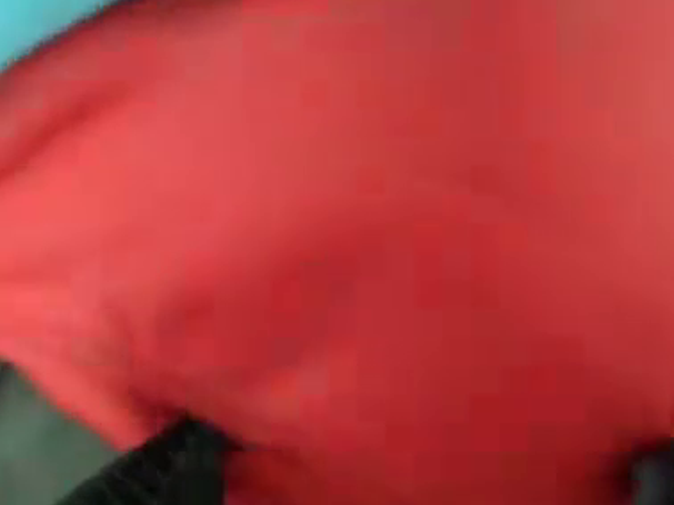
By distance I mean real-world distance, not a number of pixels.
point (557, 190) / point (327, 173) distance - 4 centimeters
depth reading for point (129, 81) - 14 centimeters
point (532, 82) camera depth - 14 centimeters
depth of point (327, 173) - 14 centimeters
